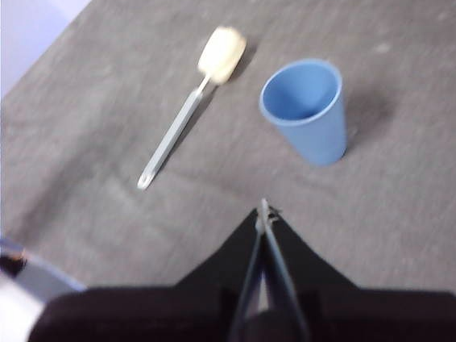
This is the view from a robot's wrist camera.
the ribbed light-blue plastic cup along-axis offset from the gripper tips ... 11.3 inches
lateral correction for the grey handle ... left
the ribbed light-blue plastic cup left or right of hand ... right
